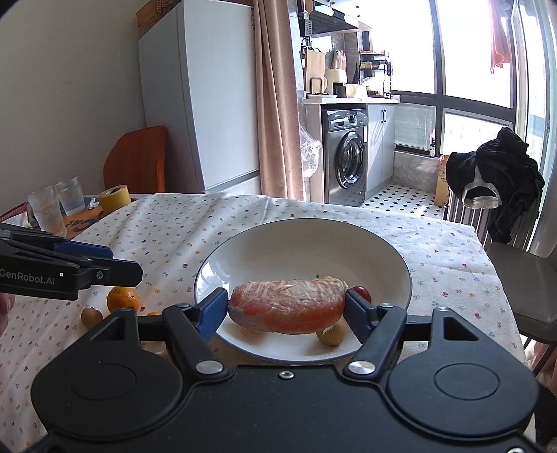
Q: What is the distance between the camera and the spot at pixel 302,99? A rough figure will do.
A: Somewhere near 137 cm.
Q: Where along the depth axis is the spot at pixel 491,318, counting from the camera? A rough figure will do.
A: 19 cm or so.
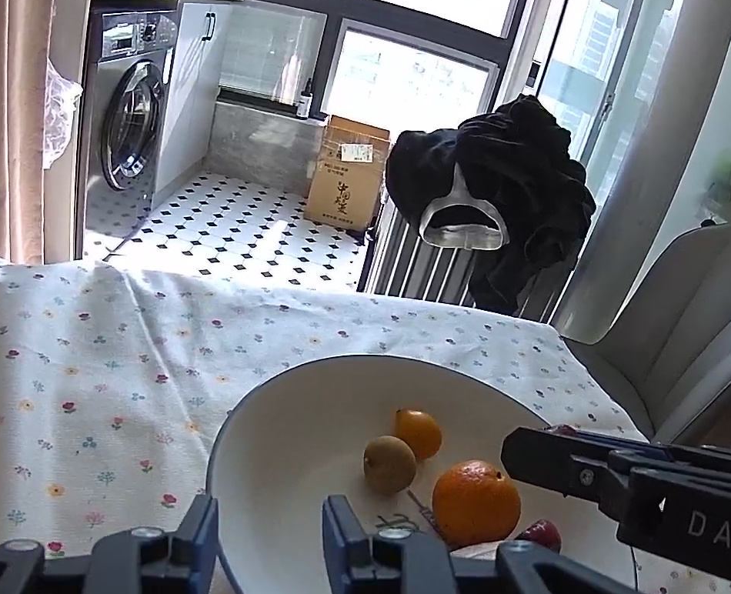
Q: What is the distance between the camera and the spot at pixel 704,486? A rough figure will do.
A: Somewhere near 11 cm.
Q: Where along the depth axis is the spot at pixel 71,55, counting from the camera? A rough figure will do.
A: 121 cm or so.
